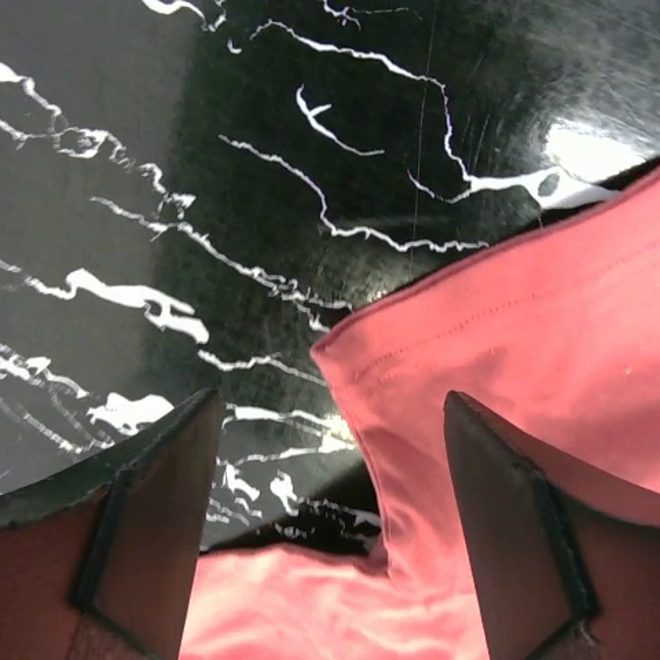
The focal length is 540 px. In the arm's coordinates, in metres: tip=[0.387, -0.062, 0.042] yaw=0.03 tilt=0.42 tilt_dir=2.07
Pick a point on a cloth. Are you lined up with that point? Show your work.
Cloth: at (611, 329)
Where the gripper would land: (347, 359)
Offset right in the picture ≈ 0.077 m
Offset up in the picture ≈ 0.014 m
Picture right, in the arm's axes = (cos(yaw), sin(yaw)) = (cos(0.03), sin(0.03)) = (1.000, 0.030)
Picture up, in the arm's axes = (-sin(yaw), cos(yaw)) = (-0.030, 1.000)
Move = offset right · picture right + offset up · picture up = 0.077 · (1.000, 0.030) + 0.014 · (-0.030, 1.000) = (0.077, 0.016) m
Goal = tip + move = (0.387, -0.062) + (0.077, 0.016) = (0.464, -0.046) m
Distance to move = √(0.077² + 0.016²) = 0.079 m
Lined up (within 0.02 m)? 0.079 ≥ 0.02, so no
